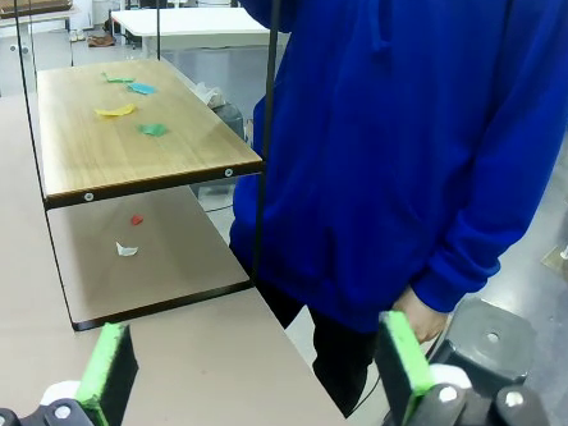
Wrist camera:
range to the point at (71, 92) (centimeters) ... 55
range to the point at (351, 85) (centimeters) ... 46
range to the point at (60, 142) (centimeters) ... 43
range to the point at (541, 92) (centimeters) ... 37
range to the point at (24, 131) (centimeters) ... 80
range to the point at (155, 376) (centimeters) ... 40
